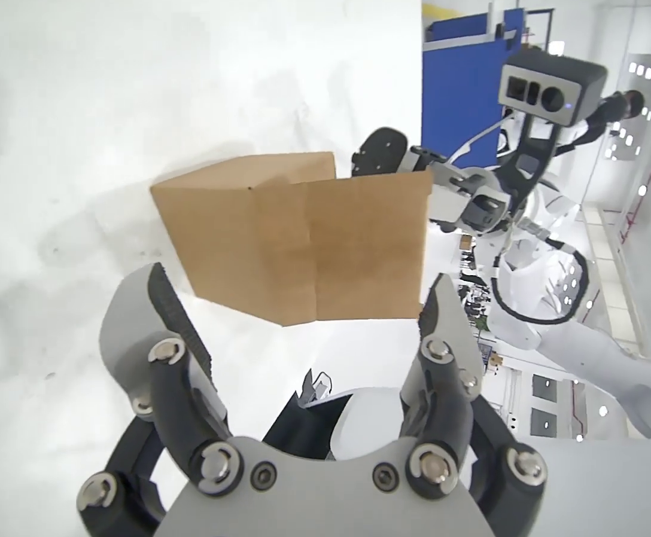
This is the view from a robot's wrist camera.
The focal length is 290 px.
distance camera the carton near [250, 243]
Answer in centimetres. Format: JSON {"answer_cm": 14.6}
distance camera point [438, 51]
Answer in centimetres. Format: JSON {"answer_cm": 94.4}
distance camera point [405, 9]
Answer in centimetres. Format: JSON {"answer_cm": 43.4}
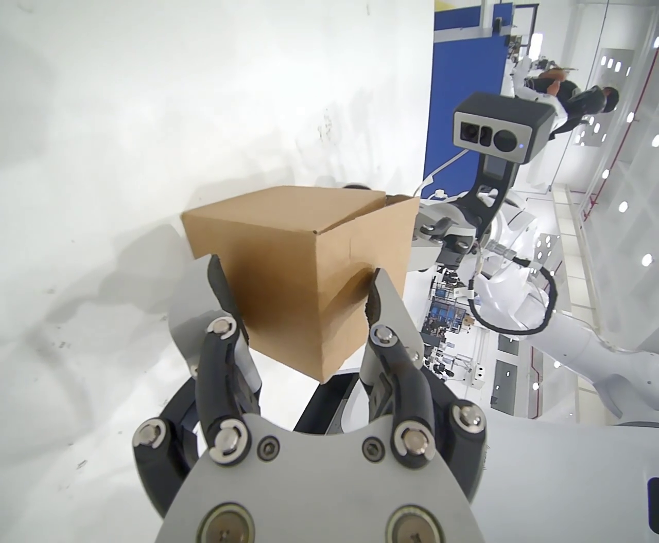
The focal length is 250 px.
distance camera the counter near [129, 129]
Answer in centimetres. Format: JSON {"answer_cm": 9.3}
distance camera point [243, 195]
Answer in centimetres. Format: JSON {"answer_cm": 14.8}
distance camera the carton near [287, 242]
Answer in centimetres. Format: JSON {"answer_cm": 9.6}
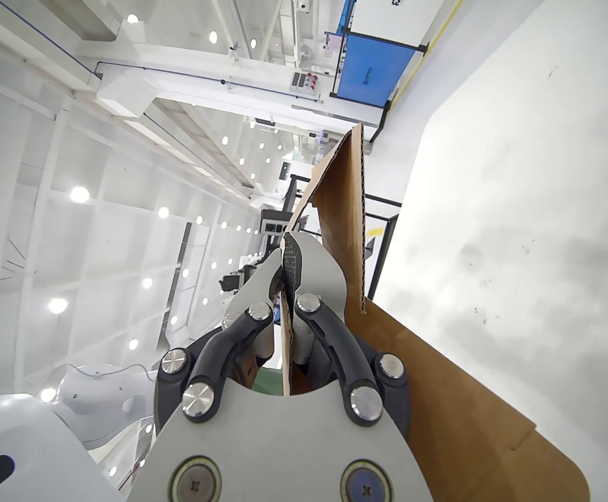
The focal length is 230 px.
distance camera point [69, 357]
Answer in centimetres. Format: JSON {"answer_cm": 314.5}
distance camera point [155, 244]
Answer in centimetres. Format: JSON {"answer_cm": 436.5}
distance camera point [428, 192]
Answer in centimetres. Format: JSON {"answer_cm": 49.3}
